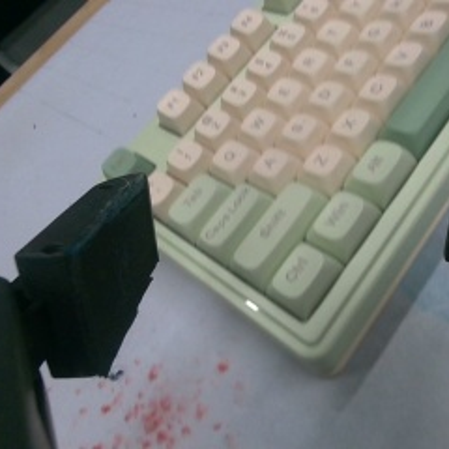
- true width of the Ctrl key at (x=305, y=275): 1.6 cm
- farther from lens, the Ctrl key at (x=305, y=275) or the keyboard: the keyboard
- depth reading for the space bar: 14.7 cm
